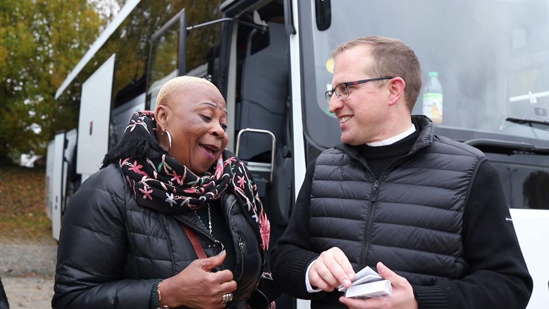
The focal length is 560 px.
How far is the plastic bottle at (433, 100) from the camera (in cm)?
289.1
